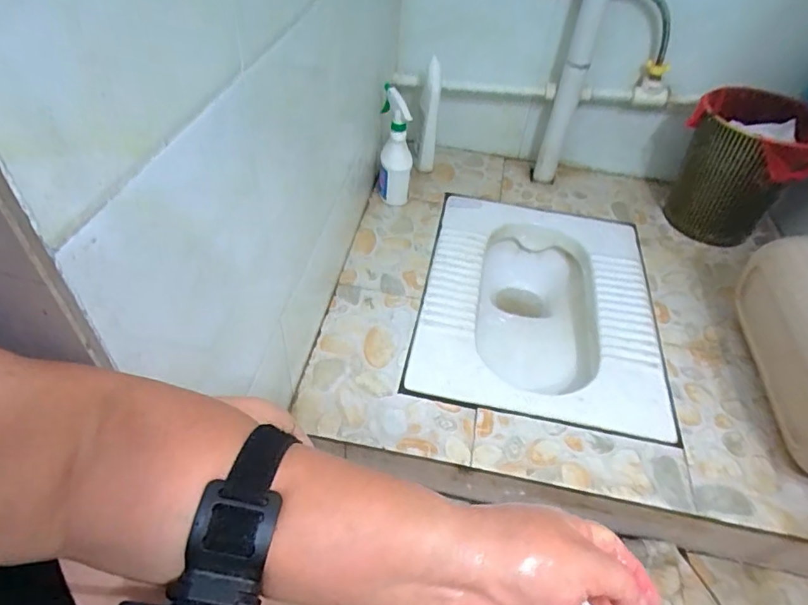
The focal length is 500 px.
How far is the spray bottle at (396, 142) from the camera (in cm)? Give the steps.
Edge pixels: (396, 88), (390, 205)
Real size ≈ 24.0 cm
Size in the image = sqrt((396 - 390)^2 + (205 - 88)^2) = 117 px
Depth = focal length * real size / size in the image = 500 * 24.0 / 117 = 102.6 cm
